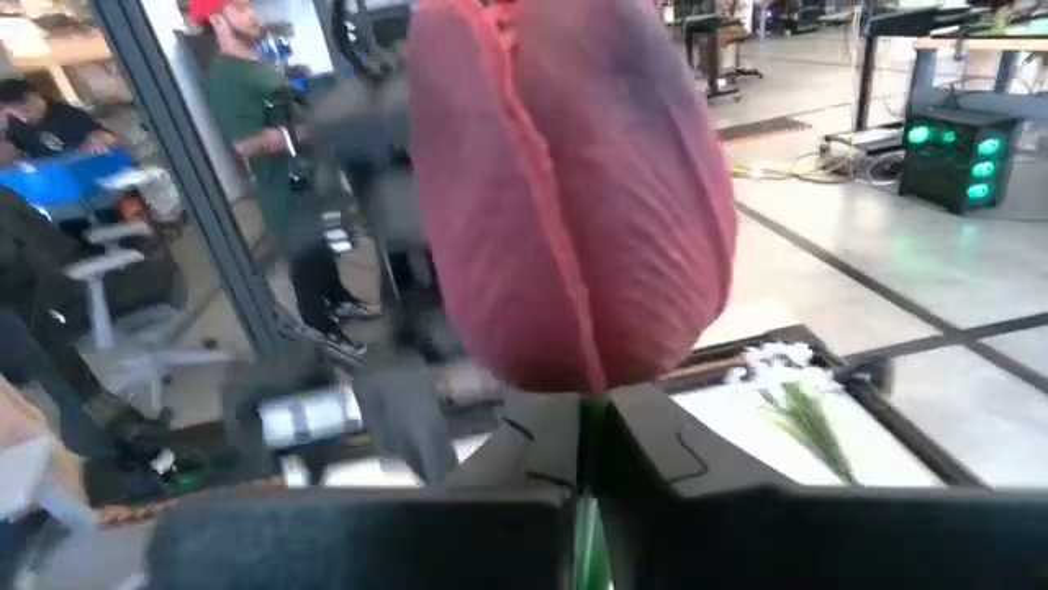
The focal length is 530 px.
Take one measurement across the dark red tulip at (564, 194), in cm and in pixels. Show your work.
Physical size ≈ 4.7 cm
Opposite edges: (420, 201), (733, 187)
Size in the image = √((733 - 420)² + (201 - 187)²) = 313 px
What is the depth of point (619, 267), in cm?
7.3
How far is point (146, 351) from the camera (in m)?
2.593
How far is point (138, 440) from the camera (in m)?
0.713
